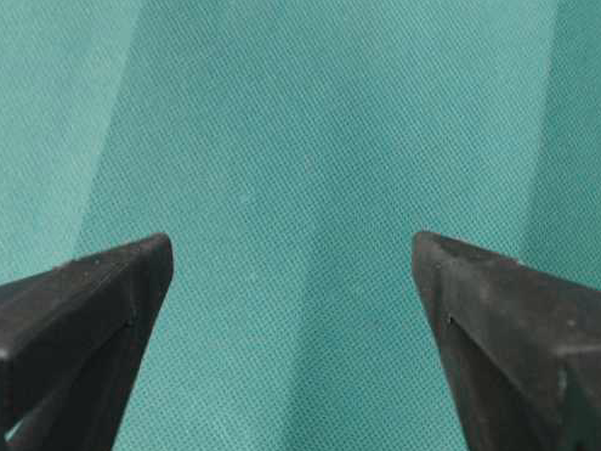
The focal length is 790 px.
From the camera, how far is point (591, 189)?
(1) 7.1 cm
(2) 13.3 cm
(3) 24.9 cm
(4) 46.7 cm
(3) 24.9 cm
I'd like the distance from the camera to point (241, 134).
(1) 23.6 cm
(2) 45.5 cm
(1) 23.6 cm
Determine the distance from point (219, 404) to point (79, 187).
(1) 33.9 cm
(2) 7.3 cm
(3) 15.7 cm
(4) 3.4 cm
(2) 7.3 cm
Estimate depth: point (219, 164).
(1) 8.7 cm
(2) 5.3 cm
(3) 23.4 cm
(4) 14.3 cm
(3) 23.4 cm
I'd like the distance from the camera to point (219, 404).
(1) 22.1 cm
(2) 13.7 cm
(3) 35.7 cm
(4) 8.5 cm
(1) 22.1 cm
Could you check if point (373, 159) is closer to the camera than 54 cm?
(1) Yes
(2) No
(1) Yes
